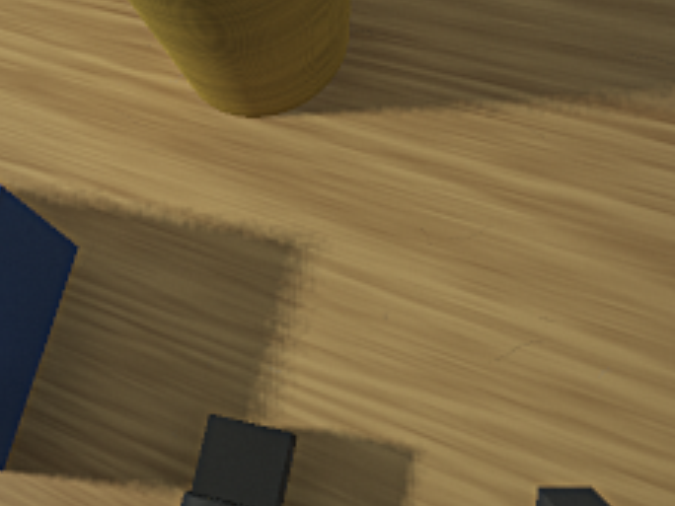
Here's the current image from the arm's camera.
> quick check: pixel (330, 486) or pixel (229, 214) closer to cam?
pixel (330, 486)
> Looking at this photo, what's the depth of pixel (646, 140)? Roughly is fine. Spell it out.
eighteen centimetres
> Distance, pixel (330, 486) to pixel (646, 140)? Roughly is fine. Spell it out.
eleven centimetres
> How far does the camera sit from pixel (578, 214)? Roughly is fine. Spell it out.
eighteen centimetres
